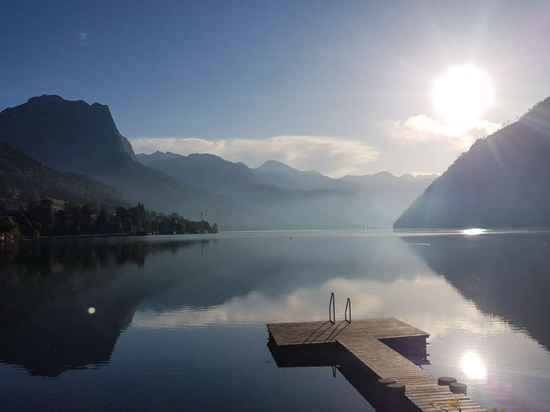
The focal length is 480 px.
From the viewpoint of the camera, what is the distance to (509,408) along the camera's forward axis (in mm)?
16640

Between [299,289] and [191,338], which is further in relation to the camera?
[299,289]

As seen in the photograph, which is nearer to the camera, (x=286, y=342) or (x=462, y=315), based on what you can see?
(x=286, y=342)

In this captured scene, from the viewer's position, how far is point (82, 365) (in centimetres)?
2258

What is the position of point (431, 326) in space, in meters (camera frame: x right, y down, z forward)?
(9.97, 7.66, 30.47)

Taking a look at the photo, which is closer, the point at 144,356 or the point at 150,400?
the point at 150,400

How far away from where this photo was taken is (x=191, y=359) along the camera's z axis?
23.4m

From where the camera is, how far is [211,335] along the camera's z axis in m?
28.4

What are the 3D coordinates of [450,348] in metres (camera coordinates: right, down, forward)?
(9.20, 7.46, 25.05)

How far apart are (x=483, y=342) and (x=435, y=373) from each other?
20.8ft

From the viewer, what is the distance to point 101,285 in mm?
50670

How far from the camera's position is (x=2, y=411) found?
1695cm

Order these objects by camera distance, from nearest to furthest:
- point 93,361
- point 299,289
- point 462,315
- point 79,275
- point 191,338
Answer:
point 93,361
point 191,338
point 462,315
point 299,289
point 79,275

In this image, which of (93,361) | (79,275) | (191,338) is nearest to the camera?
(93,361)

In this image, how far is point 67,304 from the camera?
3922 cm

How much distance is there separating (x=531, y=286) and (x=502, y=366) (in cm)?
2845

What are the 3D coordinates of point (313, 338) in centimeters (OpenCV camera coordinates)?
(201, 698, 2537)

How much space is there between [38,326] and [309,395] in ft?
67.1

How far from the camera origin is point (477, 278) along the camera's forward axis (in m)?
53.5

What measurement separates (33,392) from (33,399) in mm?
813

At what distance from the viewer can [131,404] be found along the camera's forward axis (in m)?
17.5

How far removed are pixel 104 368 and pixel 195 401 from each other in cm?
636

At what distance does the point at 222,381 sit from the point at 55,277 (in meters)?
44.1
